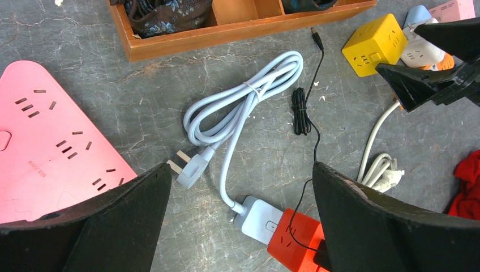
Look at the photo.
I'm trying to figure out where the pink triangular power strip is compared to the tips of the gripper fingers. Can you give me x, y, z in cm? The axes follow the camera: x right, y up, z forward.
(-14.5, -0.4, 4.8)
